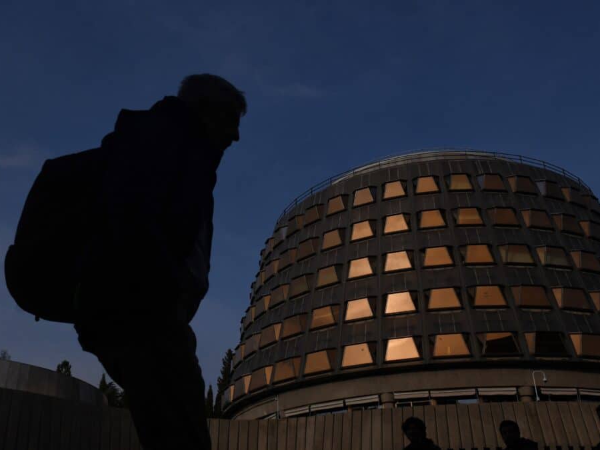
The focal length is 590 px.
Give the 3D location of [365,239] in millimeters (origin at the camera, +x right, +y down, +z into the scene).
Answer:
(5072, 1094, 45446)

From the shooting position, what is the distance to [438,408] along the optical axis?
23771 mm

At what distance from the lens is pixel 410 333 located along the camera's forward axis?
38376mm

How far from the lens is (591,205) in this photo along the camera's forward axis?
49.3 metres

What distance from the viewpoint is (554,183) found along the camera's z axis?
48.5 meters

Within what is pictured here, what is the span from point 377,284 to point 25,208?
40544 millimetres

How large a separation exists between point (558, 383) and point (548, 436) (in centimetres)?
1410

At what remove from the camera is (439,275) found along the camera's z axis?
4093 centimetres

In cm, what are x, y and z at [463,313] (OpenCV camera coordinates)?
(1094, 593, 3865)

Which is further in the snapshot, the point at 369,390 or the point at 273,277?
the point at 273,277

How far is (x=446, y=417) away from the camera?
929 inches

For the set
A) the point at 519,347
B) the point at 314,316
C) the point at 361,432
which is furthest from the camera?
the point at 314,316

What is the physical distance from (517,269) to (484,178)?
912cm

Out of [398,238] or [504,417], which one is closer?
[504,417]

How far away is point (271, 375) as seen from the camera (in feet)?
142

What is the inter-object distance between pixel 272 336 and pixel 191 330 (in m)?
44.7

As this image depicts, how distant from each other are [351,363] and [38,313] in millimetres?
37520

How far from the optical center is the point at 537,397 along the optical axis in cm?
3519

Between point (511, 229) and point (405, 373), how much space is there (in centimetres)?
1447

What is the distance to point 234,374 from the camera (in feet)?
166

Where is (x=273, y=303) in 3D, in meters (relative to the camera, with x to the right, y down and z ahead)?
(-2.24, 6.52, 49.17)

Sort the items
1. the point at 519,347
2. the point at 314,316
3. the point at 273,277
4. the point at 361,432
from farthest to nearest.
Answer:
the point at 273,277
the point at 314,316
the point at 519,347
the point at 361,432
